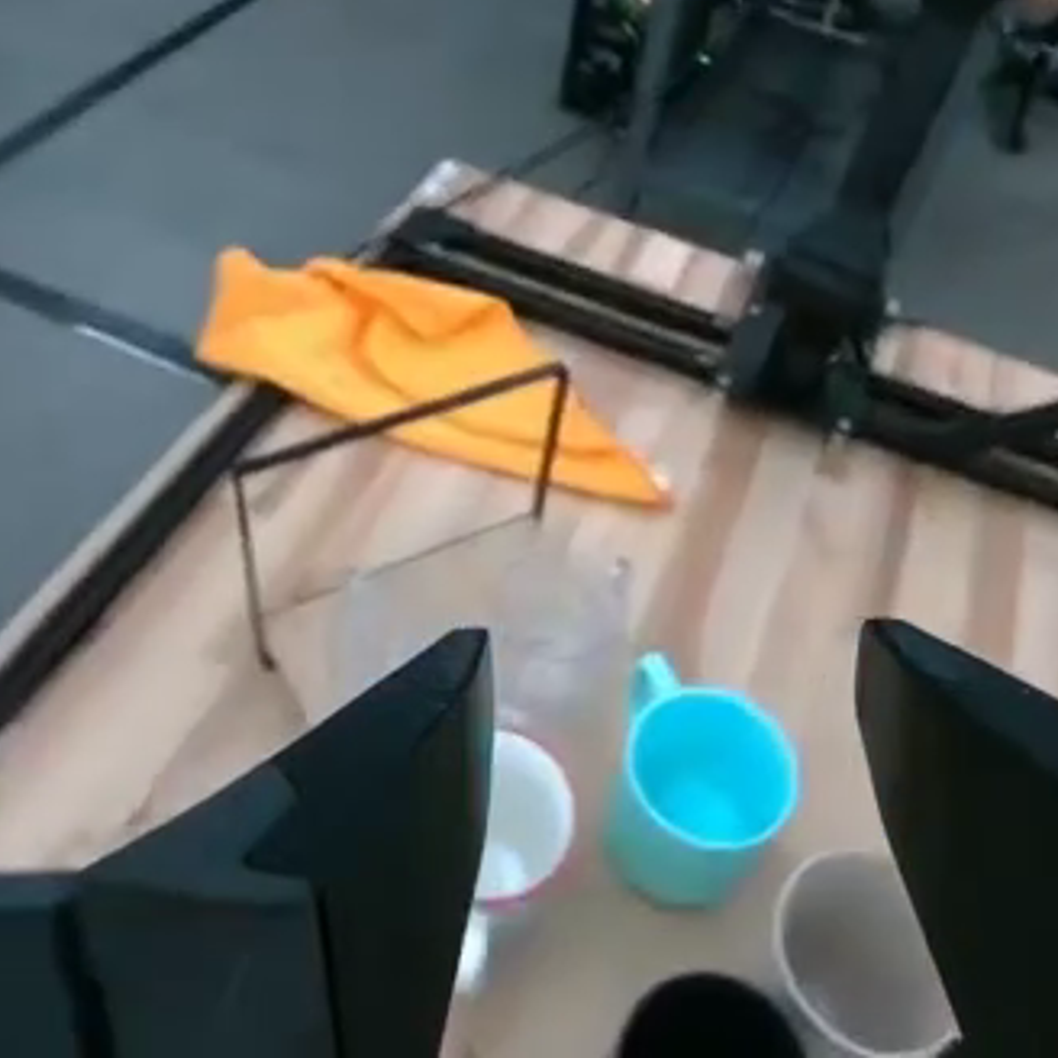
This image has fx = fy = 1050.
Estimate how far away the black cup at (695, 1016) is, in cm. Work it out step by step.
Actual span ~ 5.8 cm
Opposite edges: (633, 1016), (782, 1016)
Span in the image = 782 - 633 = 149 px
Distance = focal length * actual span / span in the image = 1050 * 5.8 / 149 = 40.9 cm
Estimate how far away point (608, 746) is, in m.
0.616
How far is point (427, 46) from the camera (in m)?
3.080
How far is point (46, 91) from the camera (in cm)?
261.0
